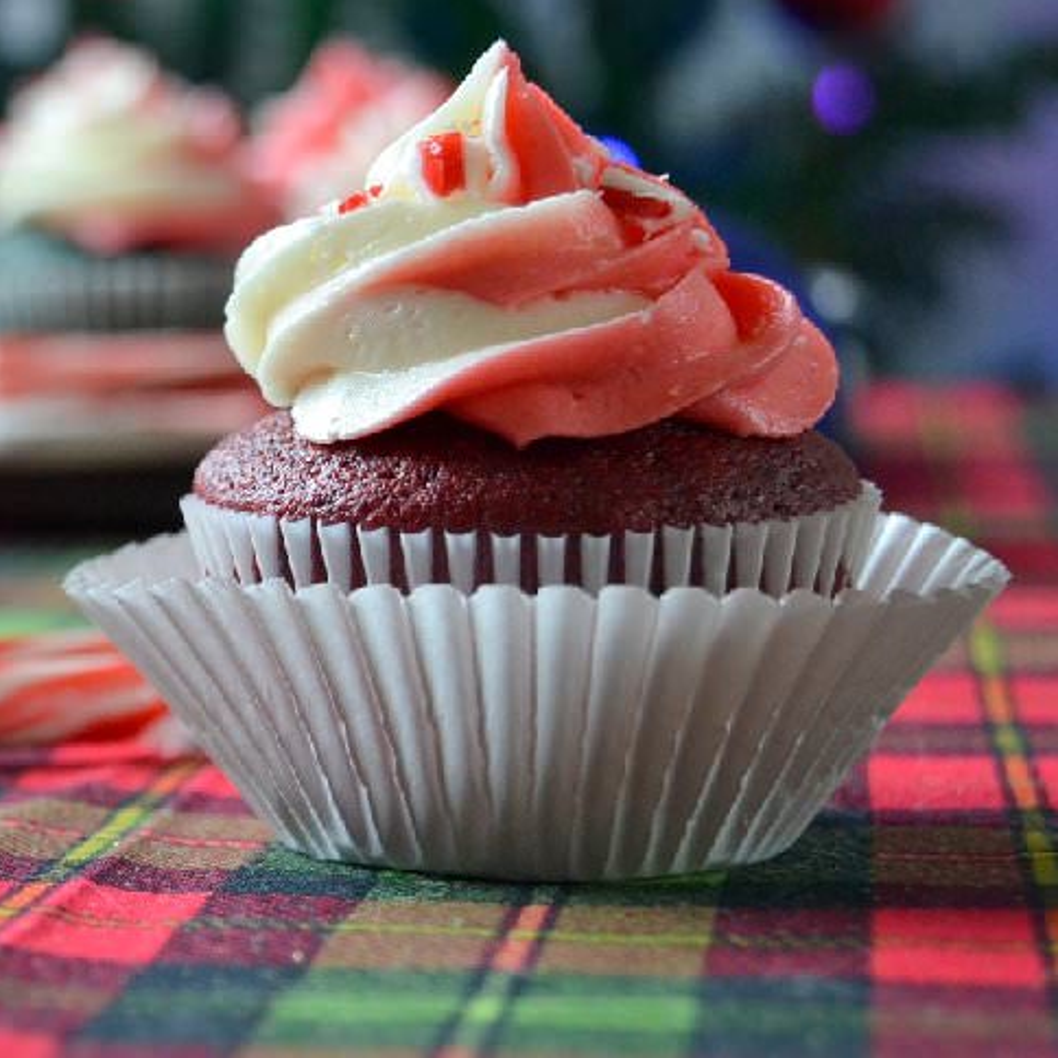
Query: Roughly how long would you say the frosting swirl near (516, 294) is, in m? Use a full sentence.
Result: A ruler laid along the frosting swirl near (516, 294) would read about 0.062 m.
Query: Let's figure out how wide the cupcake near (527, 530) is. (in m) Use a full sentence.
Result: A grasp on the cupcake near (527, 530) requires a jaw opening of about 0.075 m.
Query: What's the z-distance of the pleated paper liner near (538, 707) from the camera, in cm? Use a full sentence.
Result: The depth of the pleated paper liner near (538, 707) is 37.3 cm.
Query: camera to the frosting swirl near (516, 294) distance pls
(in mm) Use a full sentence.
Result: The frosting swirl near (516, 294) is at a depth of 388 mm.
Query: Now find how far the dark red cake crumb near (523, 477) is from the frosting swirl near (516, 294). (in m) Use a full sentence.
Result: The distance of the frosting swirl near (516, 294) from the dark red cake crumb near (523, 477) is about 0.020 m.
